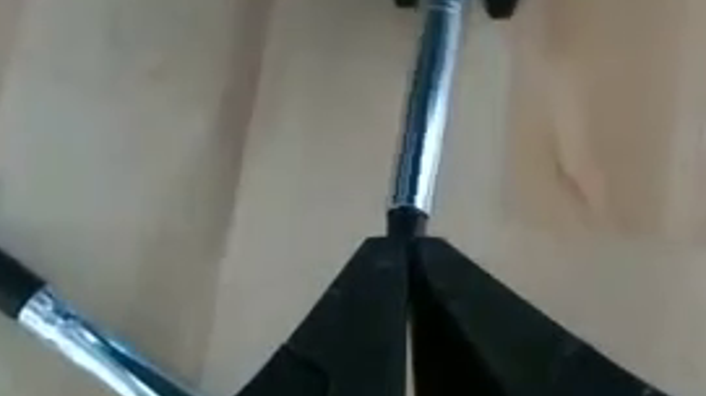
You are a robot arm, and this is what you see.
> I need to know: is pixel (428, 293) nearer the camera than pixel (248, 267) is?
yep
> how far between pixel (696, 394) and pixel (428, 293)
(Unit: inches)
I get 2.6 inches.
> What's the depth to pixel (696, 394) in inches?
I'd say 5.3 inches.
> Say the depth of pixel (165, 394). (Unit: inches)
Estimated at 5.3 inches.
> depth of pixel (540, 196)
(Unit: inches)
Looks like 5.6 inches.
